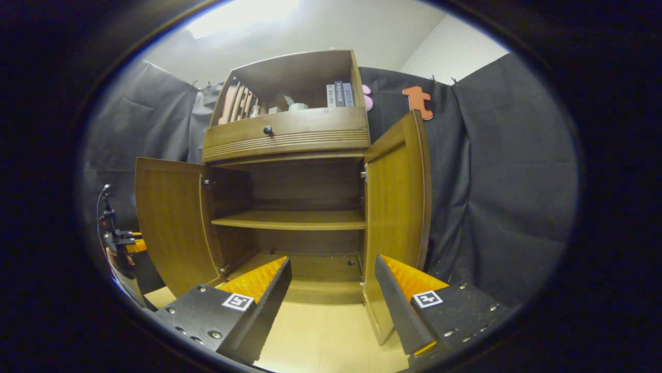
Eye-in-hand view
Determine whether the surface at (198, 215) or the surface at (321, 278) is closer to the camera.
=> The surface at (198, 215), it seems.
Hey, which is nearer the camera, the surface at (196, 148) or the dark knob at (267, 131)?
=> The dark knob at (267, 131), by the look of it.
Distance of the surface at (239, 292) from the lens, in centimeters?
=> Close to 8 centimeters.
